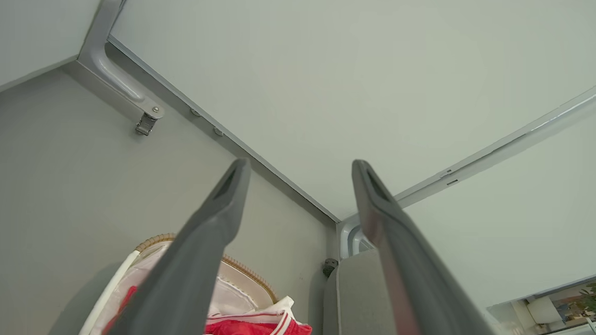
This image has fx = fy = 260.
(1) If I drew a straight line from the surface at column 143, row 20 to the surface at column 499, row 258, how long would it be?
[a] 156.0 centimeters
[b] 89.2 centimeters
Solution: a
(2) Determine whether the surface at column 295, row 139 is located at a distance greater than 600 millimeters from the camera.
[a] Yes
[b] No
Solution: a
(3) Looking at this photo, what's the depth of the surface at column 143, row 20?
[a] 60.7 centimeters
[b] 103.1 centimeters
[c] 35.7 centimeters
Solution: a
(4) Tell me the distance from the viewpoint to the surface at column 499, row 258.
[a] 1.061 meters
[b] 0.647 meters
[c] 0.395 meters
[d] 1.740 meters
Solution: a
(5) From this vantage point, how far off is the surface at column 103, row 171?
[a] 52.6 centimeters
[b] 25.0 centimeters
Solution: a
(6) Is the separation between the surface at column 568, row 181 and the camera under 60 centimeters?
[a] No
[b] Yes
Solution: a
